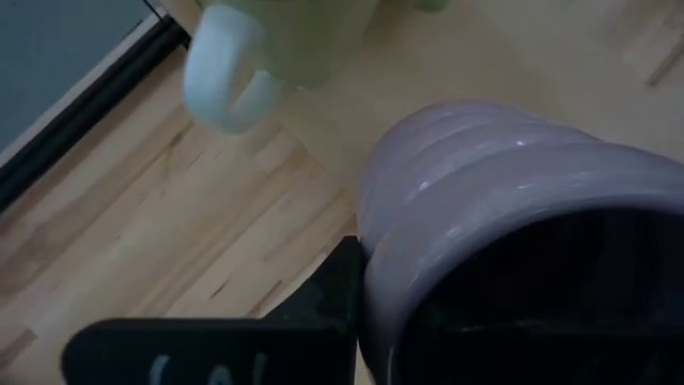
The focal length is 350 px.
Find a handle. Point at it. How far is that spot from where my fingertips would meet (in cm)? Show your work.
Where the fingertips would meet: at (376, 257), depth ~ 11.0 cm
Handle: at (229, 32), depth ~ 11.1 cm
Forward = object depth - fingertip depth = 11.1 - 11.0 = 0.1 cm
Right of the fingertips ~ -4.7 cm
Down from the fingertips ~ -7.2 cm
Straight-line distance = sqrt(forward**2 + right**2 + down**2) = sqrt(0.1**2 + (-4.7)**2 + (-7.2)**2) = 8.6 cm
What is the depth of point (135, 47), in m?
0.33
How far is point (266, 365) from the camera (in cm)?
3.5
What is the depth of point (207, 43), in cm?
10.9
